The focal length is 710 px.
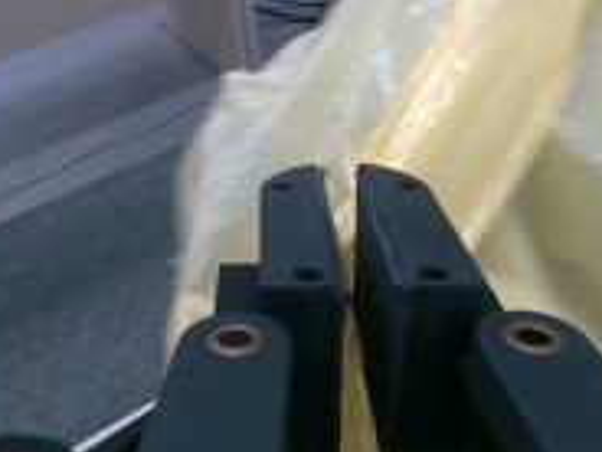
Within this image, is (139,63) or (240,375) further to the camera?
(139,63)

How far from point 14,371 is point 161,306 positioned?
0.28 m

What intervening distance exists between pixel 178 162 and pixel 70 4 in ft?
1.37

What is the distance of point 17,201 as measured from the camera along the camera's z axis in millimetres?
1584

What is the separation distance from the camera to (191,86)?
186.2cm

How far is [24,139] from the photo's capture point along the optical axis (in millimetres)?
1759

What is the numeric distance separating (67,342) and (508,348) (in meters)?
1.31

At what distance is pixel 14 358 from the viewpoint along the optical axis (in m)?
1.27

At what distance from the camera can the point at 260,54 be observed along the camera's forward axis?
74.76 inches

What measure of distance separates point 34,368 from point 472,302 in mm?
1295

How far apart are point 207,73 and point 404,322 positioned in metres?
1.90

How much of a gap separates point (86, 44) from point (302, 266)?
2.19m

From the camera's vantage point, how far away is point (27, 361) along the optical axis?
4.148 feet

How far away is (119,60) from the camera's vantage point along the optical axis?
2003mm

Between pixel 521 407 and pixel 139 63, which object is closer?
pixel 521 407

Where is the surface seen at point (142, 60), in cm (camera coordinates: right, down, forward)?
(-45.4, -47.2, 199.1)

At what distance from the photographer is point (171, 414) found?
0.06 m

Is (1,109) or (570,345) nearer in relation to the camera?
(570,345)

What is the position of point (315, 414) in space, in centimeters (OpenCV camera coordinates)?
(0.2, 2.1, 8.0)

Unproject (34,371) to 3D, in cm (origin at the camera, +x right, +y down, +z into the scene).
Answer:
(-46.8, 25.4, 124.8)

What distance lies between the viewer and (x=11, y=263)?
144.3 centimetres
